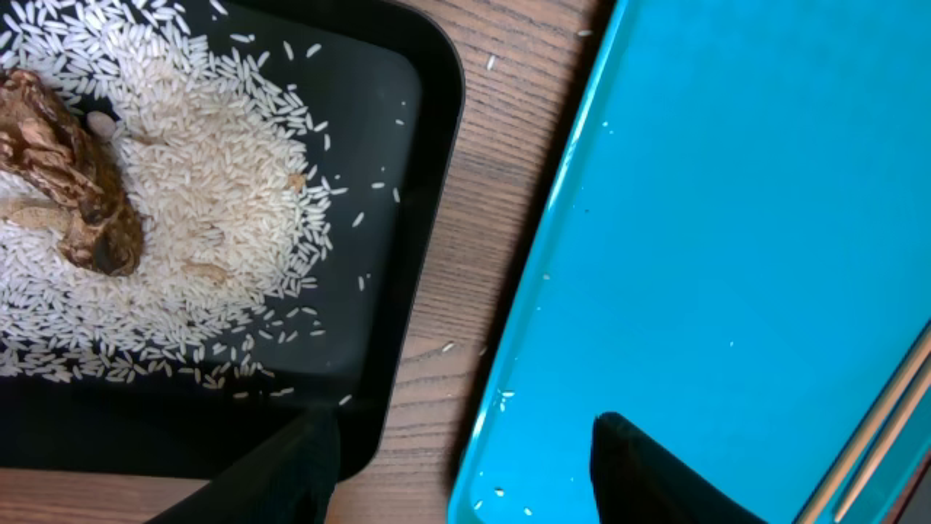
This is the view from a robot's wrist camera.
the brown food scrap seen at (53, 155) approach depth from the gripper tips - 8.2 centimeters
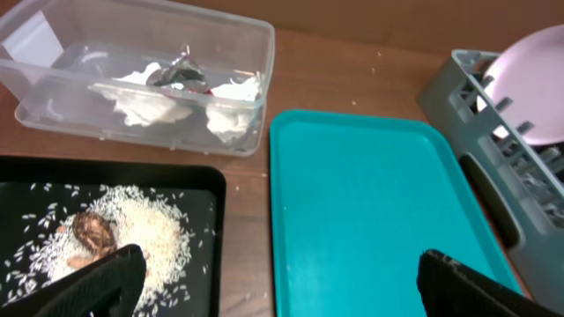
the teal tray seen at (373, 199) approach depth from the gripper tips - 26.4 centimeters
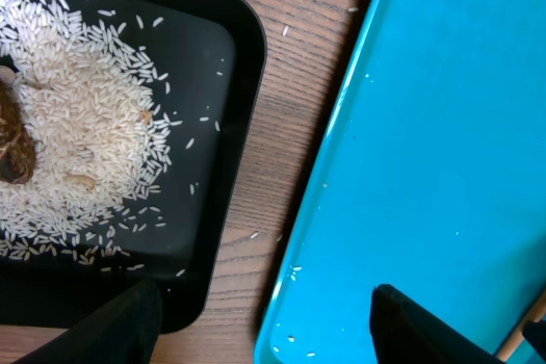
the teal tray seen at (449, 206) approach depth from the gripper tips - 14.6 centimeters
